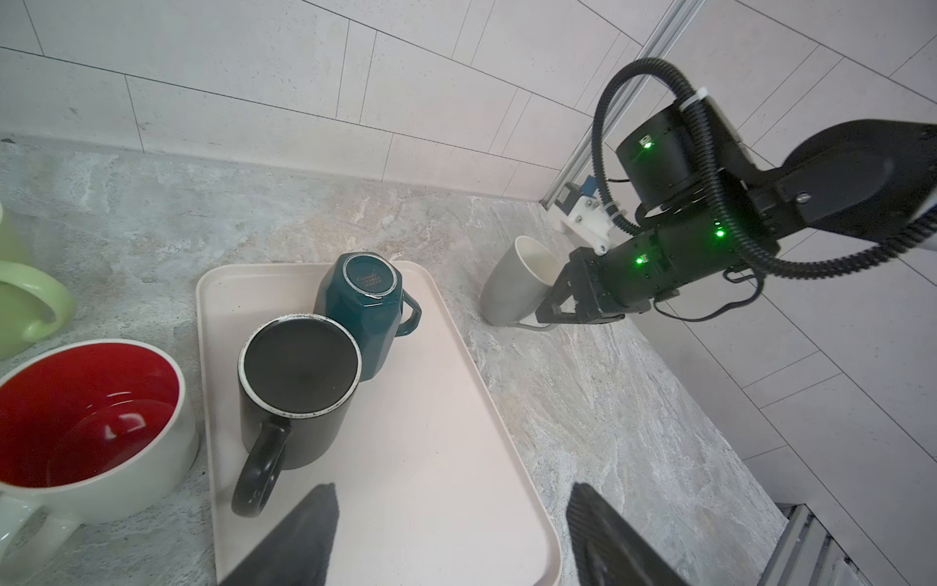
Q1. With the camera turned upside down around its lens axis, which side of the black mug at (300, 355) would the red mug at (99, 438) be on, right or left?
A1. right

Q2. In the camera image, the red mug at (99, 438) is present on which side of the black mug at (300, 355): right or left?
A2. left

